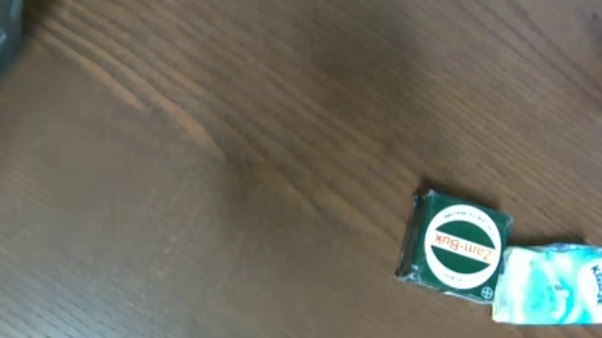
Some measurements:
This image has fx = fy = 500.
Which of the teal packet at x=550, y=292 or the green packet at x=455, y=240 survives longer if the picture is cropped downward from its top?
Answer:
The teal packet
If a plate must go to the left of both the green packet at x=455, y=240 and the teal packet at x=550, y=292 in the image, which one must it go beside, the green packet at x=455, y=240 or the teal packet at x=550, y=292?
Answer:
The green packet
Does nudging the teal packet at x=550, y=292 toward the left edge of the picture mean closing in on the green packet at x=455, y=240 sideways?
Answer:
Yes
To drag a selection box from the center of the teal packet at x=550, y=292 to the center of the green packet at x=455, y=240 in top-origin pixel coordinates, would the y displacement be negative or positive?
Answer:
Negative
